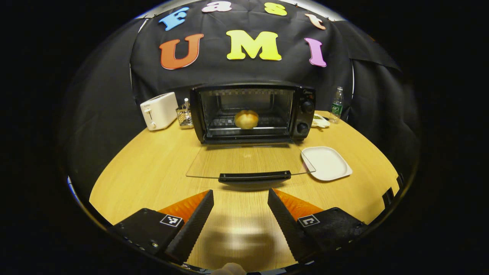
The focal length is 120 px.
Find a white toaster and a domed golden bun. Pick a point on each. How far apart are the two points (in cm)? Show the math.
White toaster: pixel (158, 108), depth ≈ 41.1 cm
Domed golden bun: pixel (246, 117), depth ≈ 32.9 cm
Difference in the image plane ≈ 37.8 cm
Depth difference = 41.1 - 32.9 = 8.2 cm
Distance = √(difference in the image plane² + depth difference²) = √(37.8² + 8.2²) = 38.7 cm
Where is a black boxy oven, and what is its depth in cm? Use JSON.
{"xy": [280, 100], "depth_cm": 38.7}
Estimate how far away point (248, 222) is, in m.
0.17
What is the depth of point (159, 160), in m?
0.31
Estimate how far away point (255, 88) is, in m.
0.28
